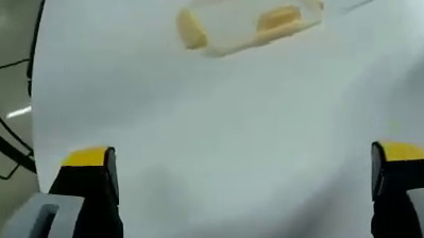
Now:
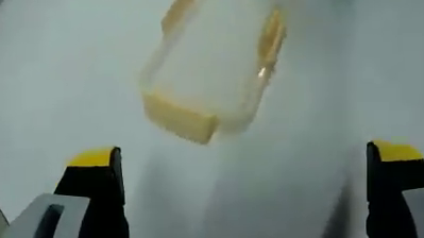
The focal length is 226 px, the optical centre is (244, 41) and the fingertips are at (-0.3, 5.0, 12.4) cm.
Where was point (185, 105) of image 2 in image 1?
[197, 23]
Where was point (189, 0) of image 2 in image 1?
out of view
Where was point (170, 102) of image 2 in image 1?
[192, 20]
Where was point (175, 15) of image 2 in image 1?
out of view
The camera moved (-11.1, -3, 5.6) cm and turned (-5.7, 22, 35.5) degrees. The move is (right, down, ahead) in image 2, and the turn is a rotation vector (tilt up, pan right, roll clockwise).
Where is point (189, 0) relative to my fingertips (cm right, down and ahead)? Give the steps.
Match in image 1: out of view, so can't triangulate
Depth by eye ≈ 23.6 cm
Right of the camera ≈ -5.9 cm
Down from the camera ≈ -4.5 cm
From the fingertips = (right, down, depth) - fingertips = (-5.9, -4.5, 23.6) - (-0.3, 5.0, 12.4) = (-5.6, -9.5, 11.2) cm
Would closing now pinch that exact spot? no
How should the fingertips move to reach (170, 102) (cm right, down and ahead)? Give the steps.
Match in image 1: (192, 20)
Lens distortion: small
With the camera's turn undone = (192, 20) rotated by (5.7, -22, -35.5) degrees = (80, 63)
Disparity in x = 80 - 170 = -90 px
Pixels from centre = 80 - 244 = -164 px
Depth = (focal length * move right - pixels from centre * move ahead) / disparity = (226 * (-11.1) - (-164) * 5.6) / (-90) = (-2508.6 - (-918.4)) / (-90) = -1590.2 / (-90) = 17.7 cm
Right of the camera ≈ -6.2 cm
Down from the camera ≈ 5.1 cm
From the fingertips = (right, down, depth) - fingertips = (-6.2, 5.1, 17.7) - (-0.3, 5.0, 12.4) = (-5.9, 0.1, 5.3) cm
Would closing now pinch that exact spot? no
